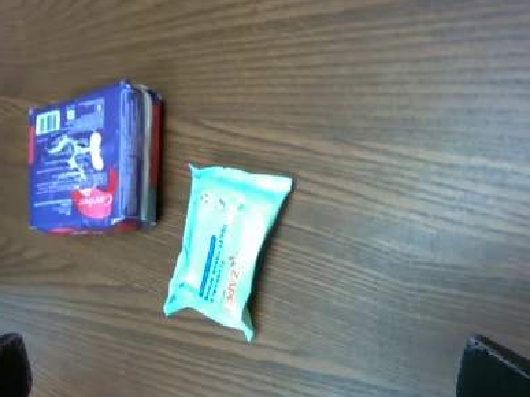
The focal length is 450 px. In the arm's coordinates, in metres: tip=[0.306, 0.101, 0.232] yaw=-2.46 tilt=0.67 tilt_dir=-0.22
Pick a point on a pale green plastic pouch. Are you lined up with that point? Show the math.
Pale green plastic pouch: pixel (237, 197)
Spot straight below the gripper: (395, 272)
Offset right in the picture ≈ -0.113 m
Offset up in the picture ≈ 0.054 m
Picture right, in the arm's axes = (cos(yaw), sin(yaw)) = (cos(-2.46), sin(-2.46)) = (-0.777, -0.630)
Picture up, in the arm's axes = (-sin(yaw), cos(yaw)) = (0.630, -0.777)
Move = offset right × picture right + offset up × picture up = -0.113 × (-0.777, -0.630) + 0.054 × (0.630, -0.777) = (0.122, 0.029) m
Goal = tip + move = (0.306, 0.101) + (0.122, 0.029) = (0.428, 0.130) m
Length of the move = √(0.122² + 0.029²) = 0.125 m
Lined up (within 0.02 m)? 0.125 ≥ 0.02, so no
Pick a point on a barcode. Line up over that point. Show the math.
Barcode: pixel (48, 118)
Spot straight below the gripper: (395, 272)
Offset right in the picture ≈ -0.296 m
Offset up in the picture ≈ 0.131 m
Picture right, in the arm's axes = (cos(yaw), sin(yaw)) = (cos(-2.46), sin(-2.46)) = (-0.777, -0.630)
Picture up, in the arm's axes = (-sin(yaw), cos(yaw)) = (0.630, -0.777)
Move = offset right × picture right + offset up × picture up = -0.296 × (-0.777, -0.630) + 0.131 × (0.630, -0.777) = (0.313, 0.085) m
Goal = tip + move = (0.306, 0.101) + (0.313, 0.085) = (0.619, 0.186) m
Length of the move = √(0.313² + 0.085²) = 0.324 m
Lined up to begin with (within 0.02 m)? 0.324 ≥ 0.02, so no
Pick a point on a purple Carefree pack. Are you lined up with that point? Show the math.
Purple Carefree pack: pixel (95, 132)
Spot straight below the gripper: (395, 272)
Offset right in the picture ≈ -0.235 m
Offset up in the picture ≈ 0.112 m
Picture right, in the arm's axes = (cos(yaw), sin(yaw)) = (cos(-2.46), sin(-2.46)) = (-0.777, -0.630)
Picture up, in the arm's axes = (-sin(yaw), cos(yaw)) = (0.630, -0.777)
Move = offset right × picture right + offset up × picture up = -0.235 × (-0.777, -0.630) + 0.112 × (0.630, -0.777) = (0.253, 0.061) m
Goal = tip + move = (0.306, 0.101) + (0.253, 0.061) = (0.559, 0.162) m
Length of the move = √(0.253² + 0.061²) = 0.260 m
Lined up (within 0.02 m)? 0.260 ≥ 0.02, so no
